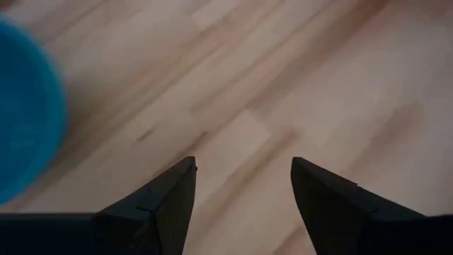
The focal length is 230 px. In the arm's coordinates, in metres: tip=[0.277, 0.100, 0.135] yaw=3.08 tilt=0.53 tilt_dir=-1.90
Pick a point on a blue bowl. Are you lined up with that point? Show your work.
Blue bowl: pixel (32, 95)
Spot straight below the gripper: (218, 168)
Offset right in the picture ≈ -0.185 m
Offset up in the picture ≈ 0.069 m
Picture right, in the arm's axes = (cos(yaw), sin(yaw)) = (cos(3.08), sin(3.08)) = (-0.998, 0.062)
Picture up, in the arm's axes = (-sin(yaw), cos(yaw)) = (-0.062, -0.998)
Move = offset right · picture right + offset up · picture up = -0.185 · (-0.998, 0.062) + 0.069 · (-0.062, -0.998) = (0.180, -0.080) m
Target = tip + move = (0.277, 0.100) + (0.180, -0.080) = (0.457, 0.020) m
Length of the move = √(0.180² + (-0.080)²) = 0.197 m
Lined up (within 0.02 m)? 0.197 ≥ 0.02, so no
